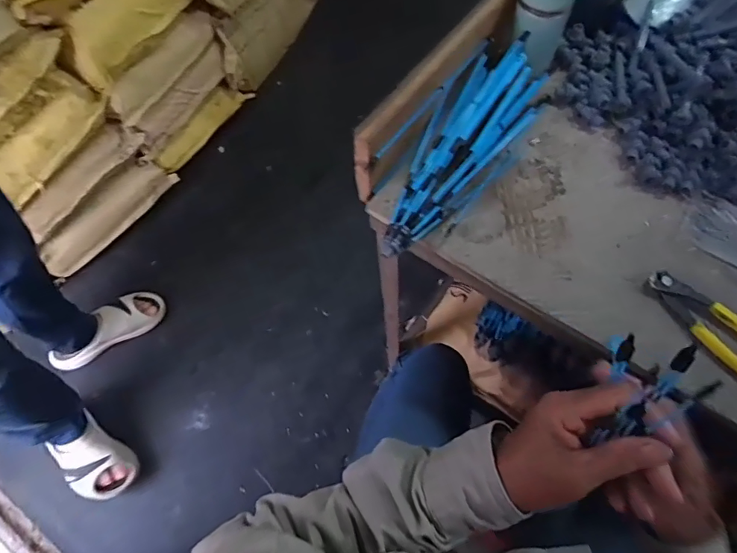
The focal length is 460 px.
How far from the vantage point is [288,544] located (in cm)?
28.6

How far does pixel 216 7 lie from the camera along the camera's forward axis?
1.288m

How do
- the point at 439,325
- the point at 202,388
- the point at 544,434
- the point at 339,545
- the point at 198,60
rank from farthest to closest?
1. the point at 198,60
2. the point at 202,388
3. the point at 439,325
4. the point at 339,545
5. the point at 544,434

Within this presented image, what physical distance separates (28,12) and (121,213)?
516 mm

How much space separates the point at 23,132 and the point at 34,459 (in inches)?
29.18

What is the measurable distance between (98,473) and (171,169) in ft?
2.730

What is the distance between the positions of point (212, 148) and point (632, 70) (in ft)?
4.128

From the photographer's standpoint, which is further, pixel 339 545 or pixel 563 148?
pixel 563 148

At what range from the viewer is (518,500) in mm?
281

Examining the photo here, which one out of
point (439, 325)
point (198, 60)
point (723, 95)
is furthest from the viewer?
point (198, 60)

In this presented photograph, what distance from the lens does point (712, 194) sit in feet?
1.642

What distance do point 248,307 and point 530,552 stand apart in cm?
94.5

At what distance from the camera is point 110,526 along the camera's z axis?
42.85 inches

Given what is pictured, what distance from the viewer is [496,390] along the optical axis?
1.030m

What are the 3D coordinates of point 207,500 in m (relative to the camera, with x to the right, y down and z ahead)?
(-0.374, 0.528, 1.110)

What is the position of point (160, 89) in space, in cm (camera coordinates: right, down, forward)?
(-55.5, -50.3, 127.5)

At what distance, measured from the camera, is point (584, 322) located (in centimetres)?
45.2

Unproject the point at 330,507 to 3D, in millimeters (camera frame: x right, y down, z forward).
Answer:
(-26, 166, 333)

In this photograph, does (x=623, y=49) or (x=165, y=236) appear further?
(x=165, y=236)

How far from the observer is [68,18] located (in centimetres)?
104.9

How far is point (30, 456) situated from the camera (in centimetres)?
110.2

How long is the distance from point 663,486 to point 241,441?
1.049m

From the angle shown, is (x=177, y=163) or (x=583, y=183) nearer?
(x=583, y=183)
